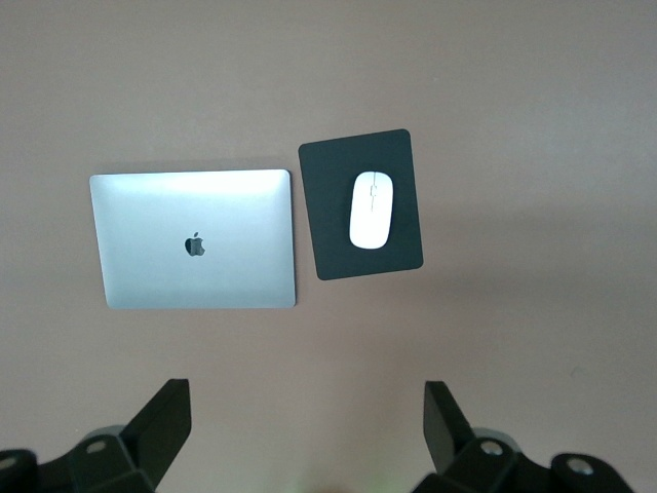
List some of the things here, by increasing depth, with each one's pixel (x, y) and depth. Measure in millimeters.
white computer mouse: [373, 191], 565 mm
black mouse pad: [330, 168], 586 mm
silver laptop: [186, 239], 607 mm

